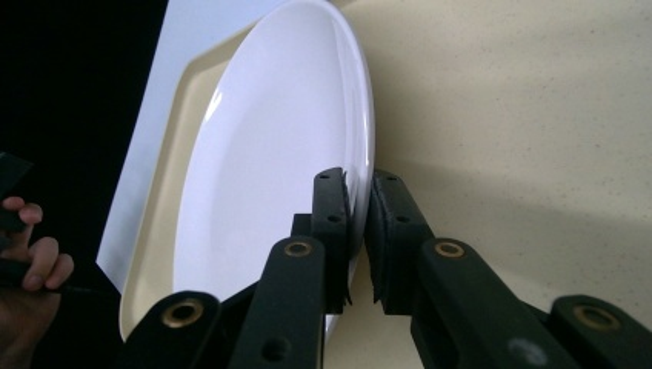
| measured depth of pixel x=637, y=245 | 8 cm |
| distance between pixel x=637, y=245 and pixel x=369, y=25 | 13 cm |
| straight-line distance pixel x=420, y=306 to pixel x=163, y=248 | 28 cm |
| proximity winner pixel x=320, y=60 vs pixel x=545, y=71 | pixel x=545, y=71 |
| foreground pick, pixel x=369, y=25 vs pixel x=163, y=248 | pixel x=369, y=25 |
